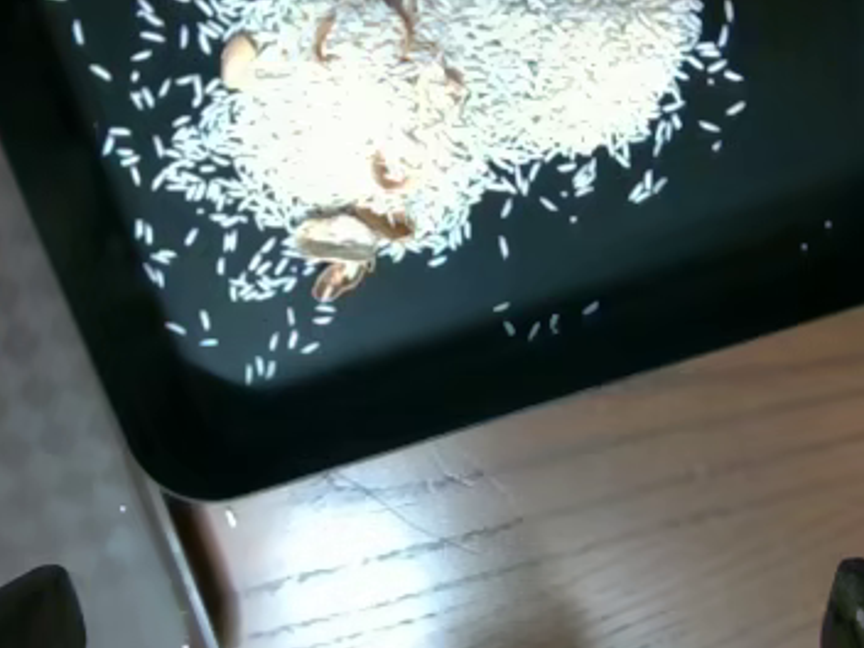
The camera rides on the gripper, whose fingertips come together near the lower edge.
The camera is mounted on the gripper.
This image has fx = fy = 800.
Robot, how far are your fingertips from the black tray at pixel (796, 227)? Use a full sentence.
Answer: Measured at the fingertips, my distance to the black tray is 21.7 cm.
